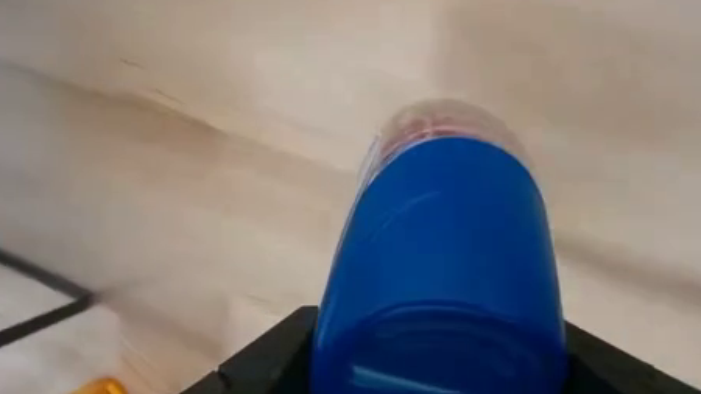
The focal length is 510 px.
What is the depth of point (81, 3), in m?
0.286
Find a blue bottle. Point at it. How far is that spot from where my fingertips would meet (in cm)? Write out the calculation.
Where the fingertips would meet: at (424, 325), depth: about 10.9 cm
Blue bottle: at (440, 357), depth: about 7.4 cm
Forward = object depth - fingertip depth = 7.4 - 10.9 = -3.5 cm
Right of the fingertips: about -0.1 cm
Down from the fingertips: about -0.1 cm
Total distance = sqrt(forward^2 + right^2 + down^2) = sqrt((-3.5)^2 + (-0.1)^2 + (-0.1)^2) = 3.5 cm
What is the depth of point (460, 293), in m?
0.071
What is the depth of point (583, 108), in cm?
20.9
